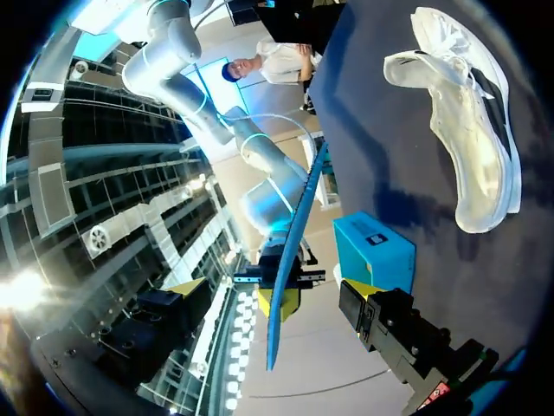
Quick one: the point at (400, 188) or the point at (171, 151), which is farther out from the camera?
The point at (171, 151)
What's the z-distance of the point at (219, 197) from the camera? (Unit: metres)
About 6.65 m
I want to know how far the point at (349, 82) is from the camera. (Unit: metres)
About 0.42 m
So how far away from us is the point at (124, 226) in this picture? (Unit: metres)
About 2.97 m
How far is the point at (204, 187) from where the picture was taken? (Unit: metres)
About 6.50 m
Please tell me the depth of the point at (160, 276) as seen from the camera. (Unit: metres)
About 3.95 m
